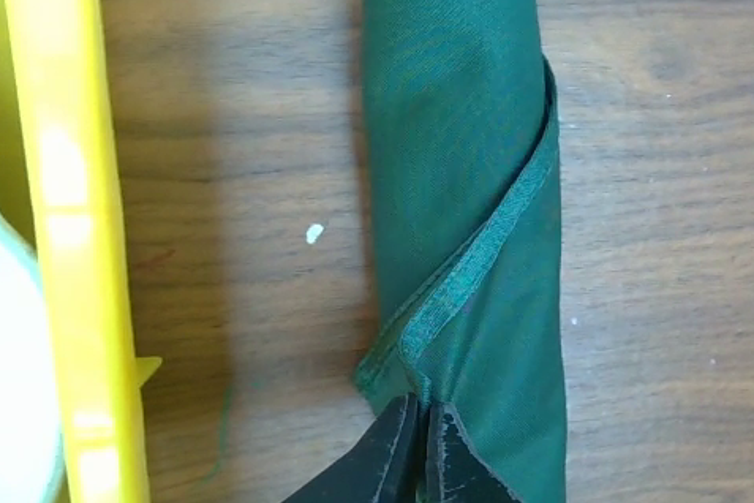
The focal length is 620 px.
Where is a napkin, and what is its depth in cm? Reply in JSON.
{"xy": [463, 165], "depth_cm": 17.5}
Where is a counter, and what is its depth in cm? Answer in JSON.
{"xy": [732, 323], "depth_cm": 22.1}
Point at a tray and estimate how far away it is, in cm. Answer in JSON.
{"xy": [76, 244], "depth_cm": 11.7}
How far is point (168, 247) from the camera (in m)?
0.17
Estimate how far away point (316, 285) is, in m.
0.18
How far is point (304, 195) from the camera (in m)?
0.18
